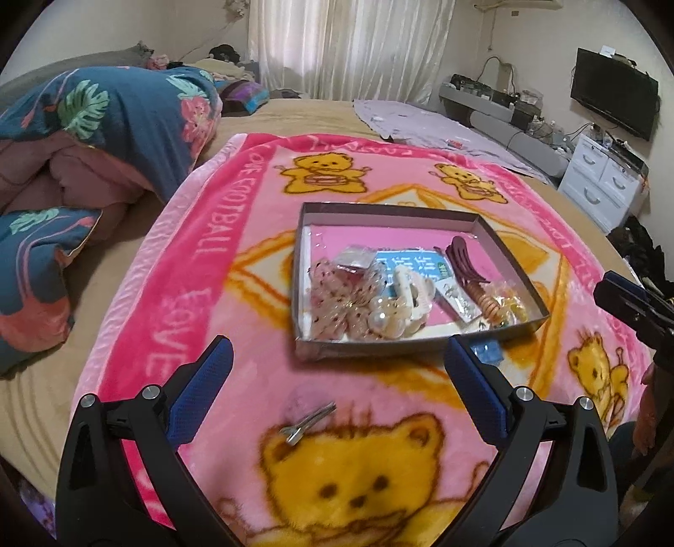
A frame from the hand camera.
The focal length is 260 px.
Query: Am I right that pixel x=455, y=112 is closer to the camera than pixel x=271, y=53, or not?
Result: No.
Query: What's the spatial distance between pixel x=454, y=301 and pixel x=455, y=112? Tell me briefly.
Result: Just about 116.7 inches.
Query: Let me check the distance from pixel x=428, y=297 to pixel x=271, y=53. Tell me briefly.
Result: roughly 109.1 inches
